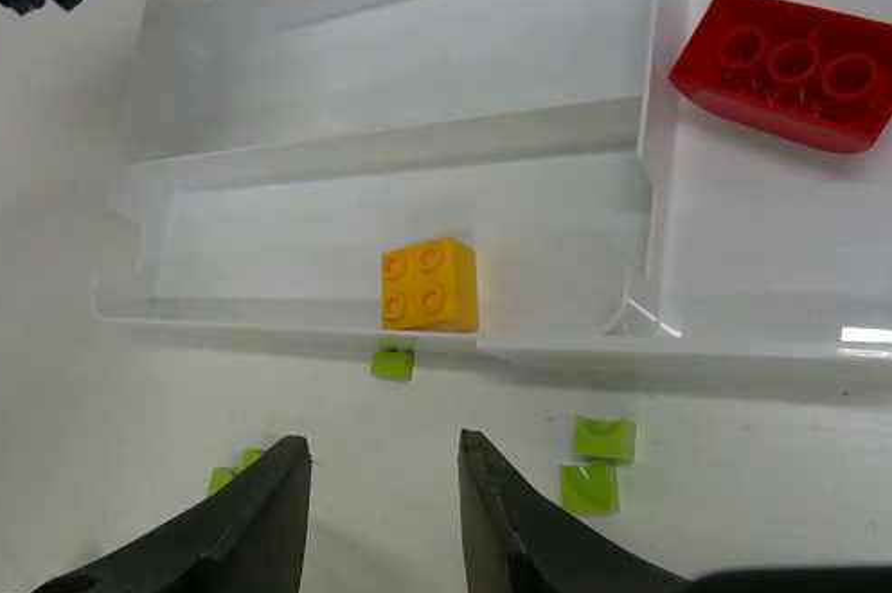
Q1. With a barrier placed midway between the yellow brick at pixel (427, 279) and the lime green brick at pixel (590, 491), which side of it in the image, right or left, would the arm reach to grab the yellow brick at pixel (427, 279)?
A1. Left.

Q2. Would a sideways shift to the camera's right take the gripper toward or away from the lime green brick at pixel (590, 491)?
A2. Toward.

